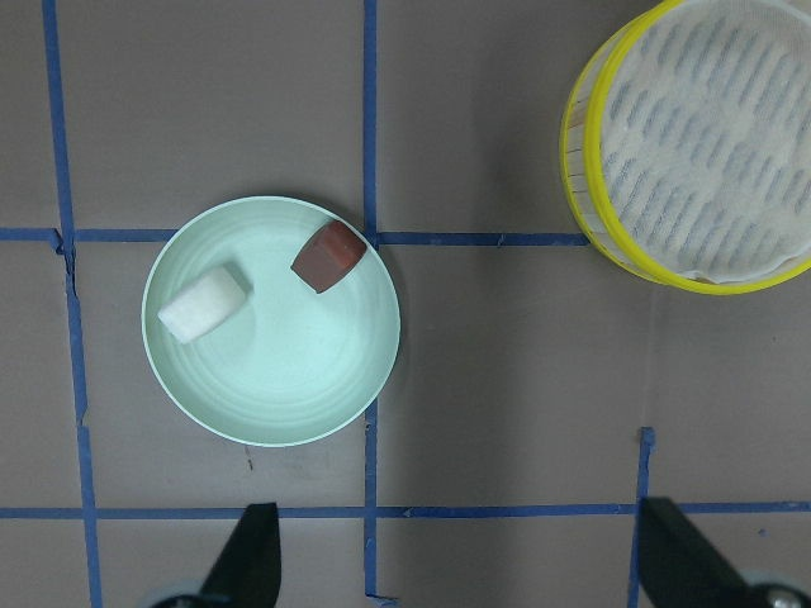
State the lateral offset of the pale green plate at [273, 418] with respect to the gripper tips. [centimeters]
Not visible? Then just say 'N/A'.
left: 12.7 cm

Point to the white bun. Not visible? Then just say 'N/A'.
[202, 304]

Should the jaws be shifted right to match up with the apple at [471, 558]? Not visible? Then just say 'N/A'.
N/A

